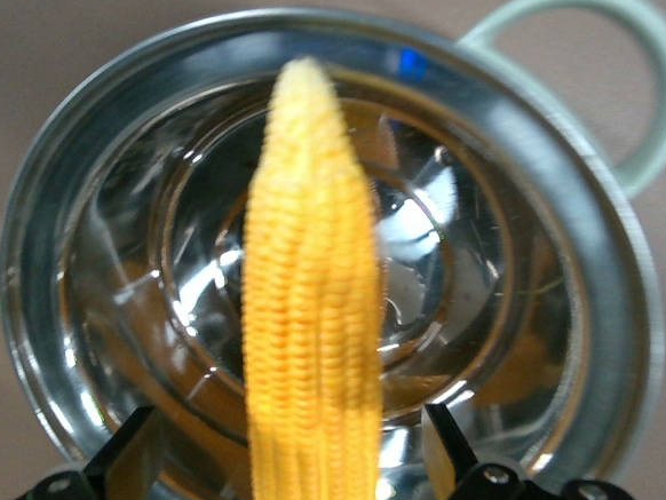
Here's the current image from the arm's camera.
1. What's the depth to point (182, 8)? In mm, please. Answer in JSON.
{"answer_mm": 251}
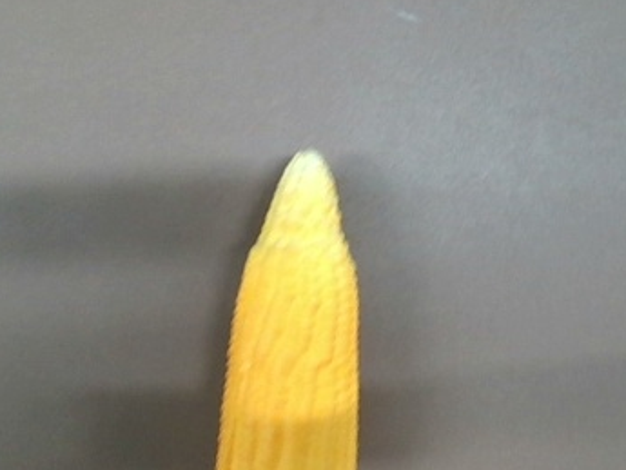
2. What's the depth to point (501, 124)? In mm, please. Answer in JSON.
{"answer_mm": 259}
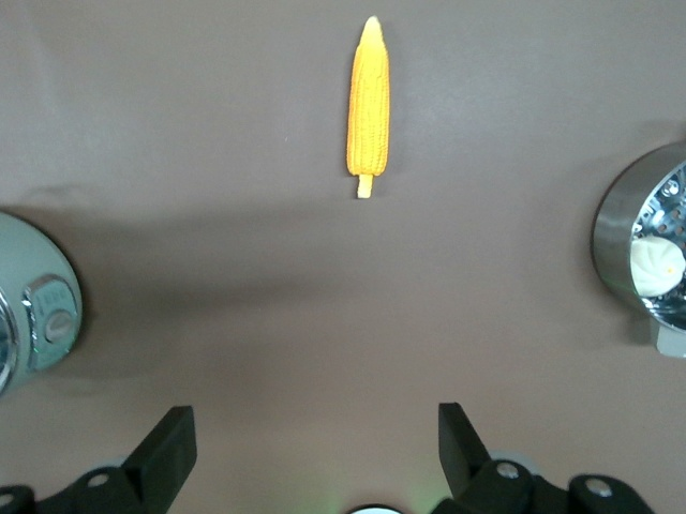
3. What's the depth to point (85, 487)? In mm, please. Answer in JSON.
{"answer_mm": 100}
